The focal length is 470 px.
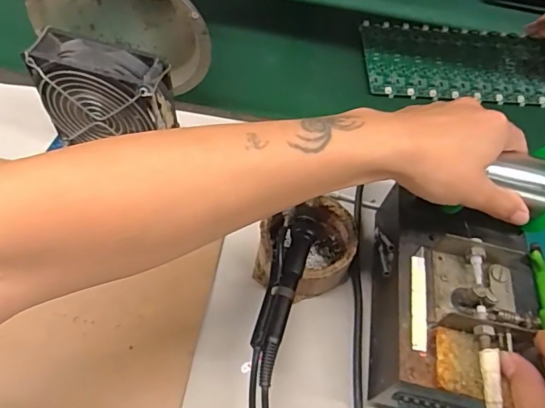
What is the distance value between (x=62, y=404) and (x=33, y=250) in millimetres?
192

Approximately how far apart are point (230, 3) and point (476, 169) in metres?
0.487

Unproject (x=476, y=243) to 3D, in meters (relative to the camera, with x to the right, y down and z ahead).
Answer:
(0.155, 0.030, 0.356)

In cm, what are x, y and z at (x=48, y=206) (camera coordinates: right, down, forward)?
(-10.8, 0.1, 22.4)

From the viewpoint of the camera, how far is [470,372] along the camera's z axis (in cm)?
31.6

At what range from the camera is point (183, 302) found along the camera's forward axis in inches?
15.95

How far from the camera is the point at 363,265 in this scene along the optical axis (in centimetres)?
43.8

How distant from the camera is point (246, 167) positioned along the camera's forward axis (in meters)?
0.262

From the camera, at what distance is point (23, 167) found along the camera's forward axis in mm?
234

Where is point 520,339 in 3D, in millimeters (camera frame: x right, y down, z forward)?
(173, 94, 329)

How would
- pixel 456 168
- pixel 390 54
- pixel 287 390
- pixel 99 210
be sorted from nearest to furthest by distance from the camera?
pixel 99 210
pixel 456 168
pixel 287 390
pixel 390 54

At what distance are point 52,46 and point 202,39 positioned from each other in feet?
0.446

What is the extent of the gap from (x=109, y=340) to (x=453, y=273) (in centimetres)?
28.1

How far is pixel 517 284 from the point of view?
1.215ft

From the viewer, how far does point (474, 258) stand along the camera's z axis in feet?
1.169

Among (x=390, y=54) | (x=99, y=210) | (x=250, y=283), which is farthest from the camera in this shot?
(x=390, y=54)

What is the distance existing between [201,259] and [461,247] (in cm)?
22.0

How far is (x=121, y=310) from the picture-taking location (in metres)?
0.398

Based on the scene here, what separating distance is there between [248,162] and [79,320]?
0.231 m

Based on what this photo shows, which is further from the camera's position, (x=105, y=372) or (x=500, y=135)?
(x=105, y=372)

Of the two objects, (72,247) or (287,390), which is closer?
(72,247)

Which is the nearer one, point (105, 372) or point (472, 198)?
point (472, 198)

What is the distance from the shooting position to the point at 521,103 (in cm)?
57.4
